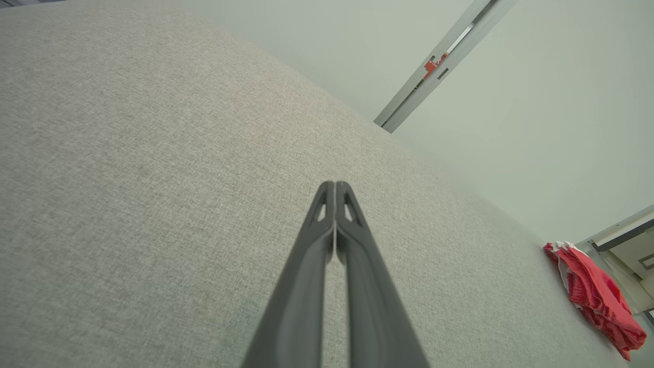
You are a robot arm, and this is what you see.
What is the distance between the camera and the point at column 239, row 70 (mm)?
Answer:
311 millimetres
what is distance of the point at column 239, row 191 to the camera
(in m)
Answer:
0.195 metres
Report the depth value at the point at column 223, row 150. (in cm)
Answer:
21.2 centimetres
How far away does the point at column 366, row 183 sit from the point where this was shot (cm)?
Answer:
29.3 centimetres
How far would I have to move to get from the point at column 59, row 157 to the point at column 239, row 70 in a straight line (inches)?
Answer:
8.4 inches
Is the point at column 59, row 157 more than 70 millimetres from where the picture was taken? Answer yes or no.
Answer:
yes
